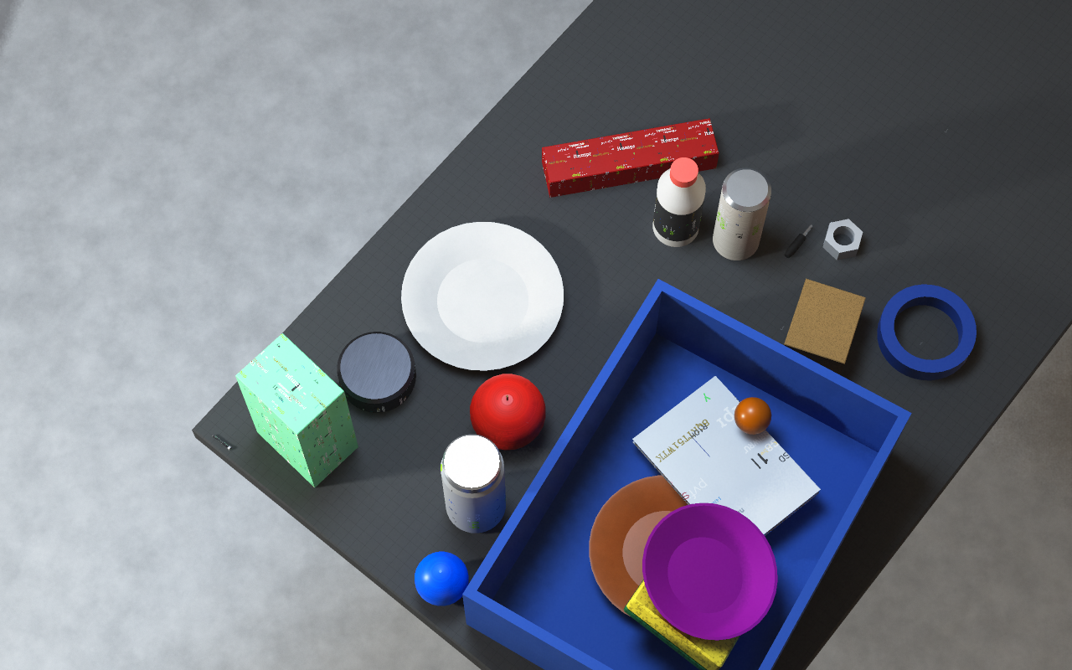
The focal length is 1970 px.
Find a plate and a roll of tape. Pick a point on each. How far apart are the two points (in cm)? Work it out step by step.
Plate: pixel (482, 296), depth ≈ 221.2 cm
Roll of tape: pixel (935, 301), depth ≈ 219.6 cm
Difference in the image plane ≈ 50.6 cm
Depth difference = 221.2 - 219.6 = 1.6 cm
Straight-line distance = √(difference in the image plane² + depth difference²) = √(50.6² + 1.6²) = 50.6 cm
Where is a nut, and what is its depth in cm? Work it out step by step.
Location: (847, 230)
Edges: (837, 260), (848, 218)
Size in the image = √((848 - 837)² + (260 - 218)²) = 43 px
Physical size ≈ 5.0 cm
Depth = focal length × physical size / size in the image = 1970 × 5.0 / 43 = 229.1 cm
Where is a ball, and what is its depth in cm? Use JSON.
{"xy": [752, 415], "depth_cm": 208.7}
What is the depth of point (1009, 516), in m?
3.01
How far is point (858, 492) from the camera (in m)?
2.00
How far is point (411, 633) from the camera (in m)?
2.94
